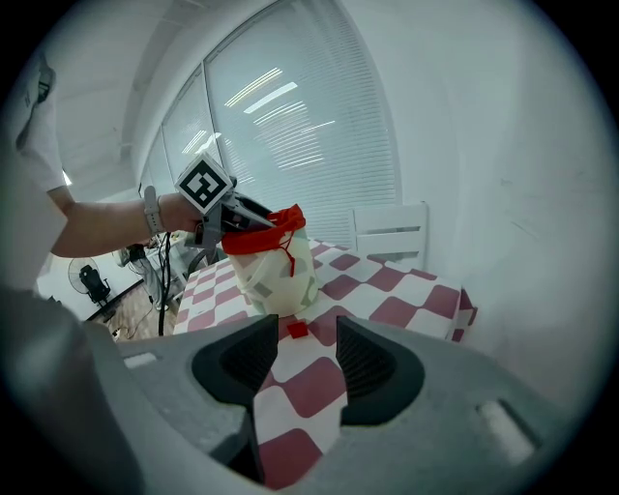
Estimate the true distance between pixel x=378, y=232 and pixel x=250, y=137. ~37.5 in
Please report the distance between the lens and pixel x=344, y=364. ~3.6 in
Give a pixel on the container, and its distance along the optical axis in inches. x=276, y=266, 9.7 in
